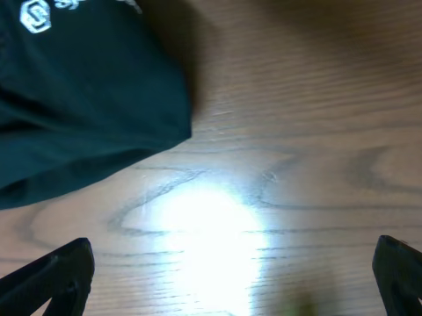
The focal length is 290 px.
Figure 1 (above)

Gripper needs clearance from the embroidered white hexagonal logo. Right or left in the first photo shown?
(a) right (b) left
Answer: (a) right
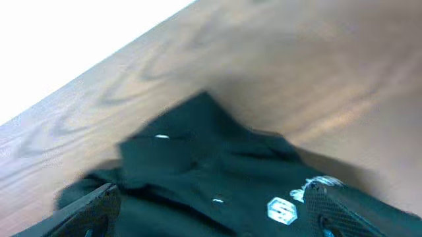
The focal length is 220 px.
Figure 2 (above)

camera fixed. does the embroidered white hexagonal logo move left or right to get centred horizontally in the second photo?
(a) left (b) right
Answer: (a) left
